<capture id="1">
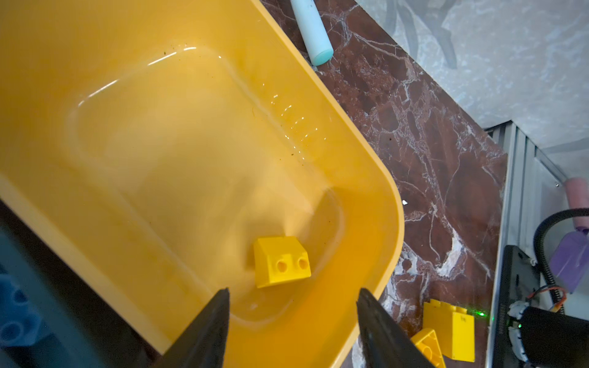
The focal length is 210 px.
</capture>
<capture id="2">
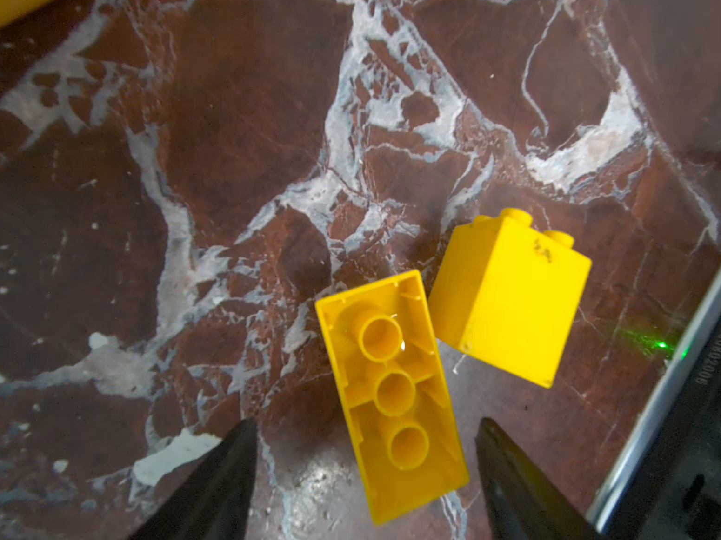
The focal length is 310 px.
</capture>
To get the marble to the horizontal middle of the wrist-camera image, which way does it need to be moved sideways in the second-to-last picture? Left
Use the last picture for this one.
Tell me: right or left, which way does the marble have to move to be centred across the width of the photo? Right
